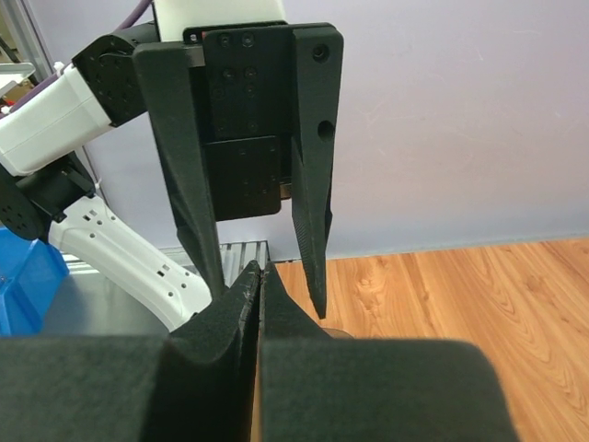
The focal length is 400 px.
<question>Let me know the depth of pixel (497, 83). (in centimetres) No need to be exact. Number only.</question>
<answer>63</answer>
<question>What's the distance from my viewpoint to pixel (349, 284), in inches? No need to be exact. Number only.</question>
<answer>27</answer>
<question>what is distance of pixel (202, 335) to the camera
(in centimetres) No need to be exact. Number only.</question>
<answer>8</answer>
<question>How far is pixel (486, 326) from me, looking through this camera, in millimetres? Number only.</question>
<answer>590</answer>
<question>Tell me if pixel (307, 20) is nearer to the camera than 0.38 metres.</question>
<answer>No</answer>
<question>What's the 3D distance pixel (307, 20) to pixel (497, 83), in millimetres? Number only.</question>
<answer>315</answer>
